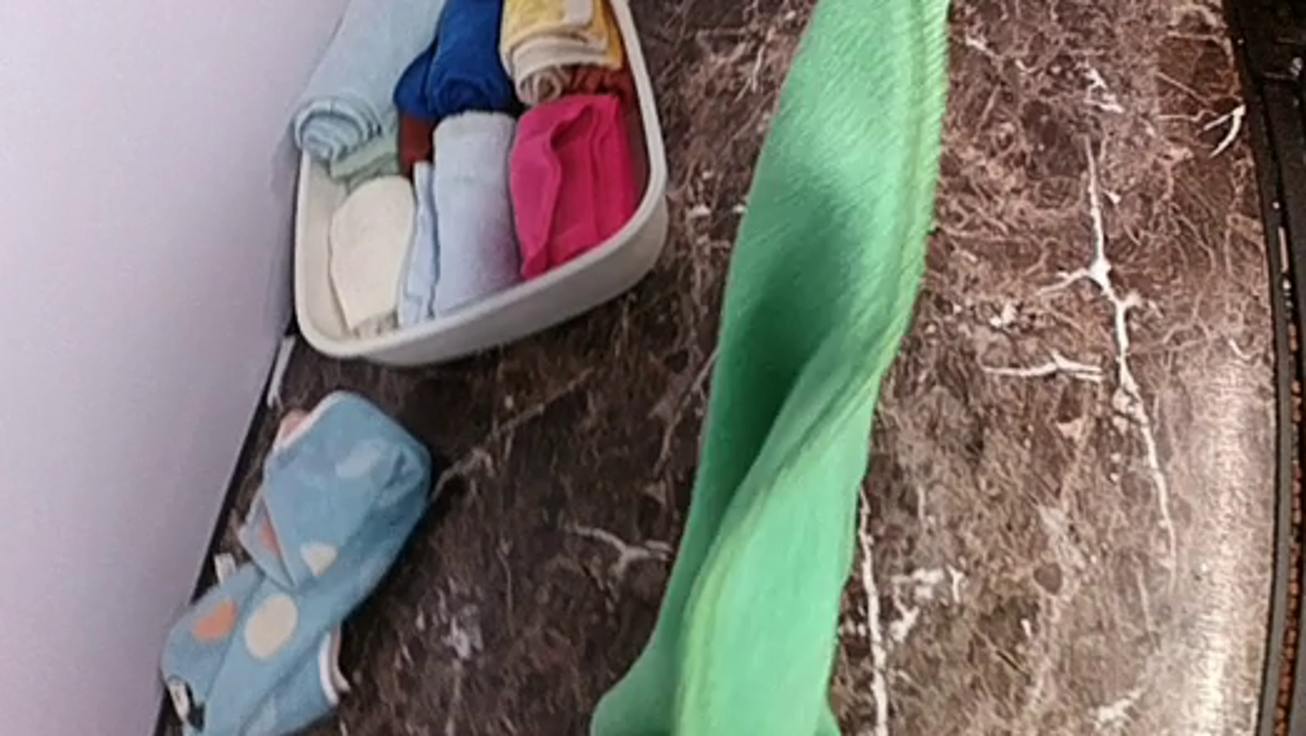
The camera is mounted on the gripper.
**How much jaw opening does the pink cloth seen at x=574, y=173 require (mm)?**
83

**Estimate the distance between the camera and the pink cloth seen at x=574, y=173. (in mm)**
535

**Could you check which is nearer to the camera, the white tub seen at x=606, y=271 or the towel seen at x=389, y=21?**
white tub

